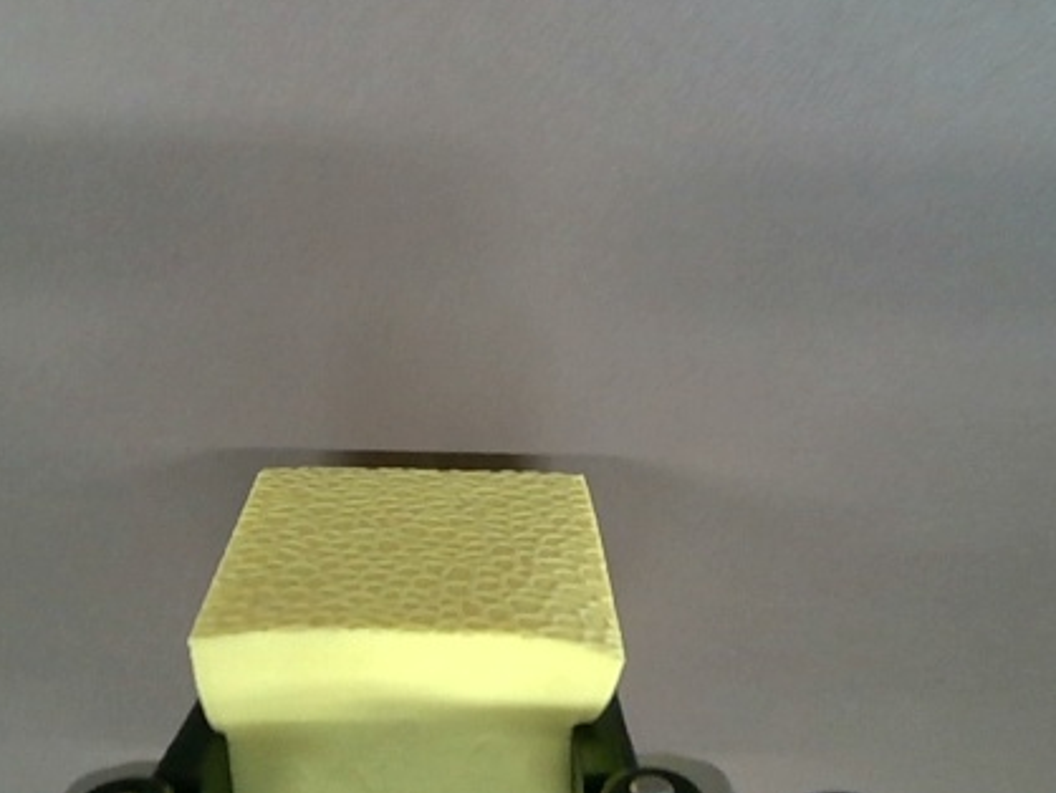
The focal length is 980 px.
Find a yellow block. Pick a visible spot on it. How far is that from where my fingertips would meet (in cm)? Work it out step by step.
Where the fingertips would meet: at (411, 705), depth ≈ 16.4 cm
Yellow block: at (405, 637), depth ≈ 12.6 cm
Forward = object depth - fingertip depth = 12.6 - 16.4 = -3.8 cm
Right of the fingertips ≈ 0.2 cm
Down from the fingertips ≈ -2.3 cm
Total distance = √(forward² + right² + down²) = √((-3.8)² + 0.2² + (-2.3)²) = 4.4 cm
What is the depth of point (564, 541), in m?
0.154
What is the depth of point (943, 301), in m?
0.195
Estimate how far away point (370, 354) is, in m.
0.195
